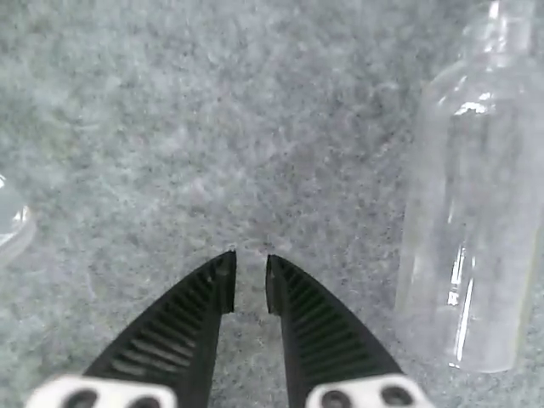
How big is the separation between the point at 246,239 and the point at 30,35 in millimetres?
99

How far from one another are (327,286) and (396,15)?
10.0 cm

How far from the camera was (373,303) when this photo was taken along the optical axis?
0.152m

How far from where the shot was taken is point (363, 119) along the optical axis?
0.452 feet

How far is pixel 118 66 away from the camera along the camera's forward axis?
0.129 meters

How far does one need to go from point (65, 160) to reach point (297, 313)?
0.095 m

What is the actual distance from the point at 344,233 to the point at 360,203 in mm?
13

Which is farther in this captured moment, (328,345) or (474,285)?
(474,285)

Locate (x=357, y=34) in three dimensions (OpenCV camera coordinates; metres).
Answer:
(0.027, -0.058, 0.132)

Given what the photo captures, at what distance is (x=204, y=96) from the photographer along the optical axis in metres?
0.133

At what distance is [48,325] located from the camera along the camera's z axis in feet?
0.473

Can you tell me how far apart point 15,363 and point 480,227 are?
0.187 metres

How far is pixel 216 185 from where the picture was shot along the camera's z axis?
0.455 feet

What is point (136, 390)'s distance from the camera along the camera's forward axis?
0.075 metres

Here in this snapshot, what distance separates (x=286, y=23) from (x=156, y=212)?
3.14 inches

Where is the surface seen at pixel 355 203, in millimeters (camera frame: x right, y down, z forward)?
(29, 0, 144)

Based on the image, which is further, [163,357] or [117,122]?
[117,122]

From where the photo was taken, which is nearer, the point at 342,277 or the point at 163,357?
the point at 163,357

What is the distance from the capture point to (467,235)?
0.492ft

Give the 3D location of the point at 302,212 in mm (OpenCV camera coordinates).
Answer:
(8, 3, 143)

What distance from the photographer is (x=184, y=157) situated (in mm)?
136
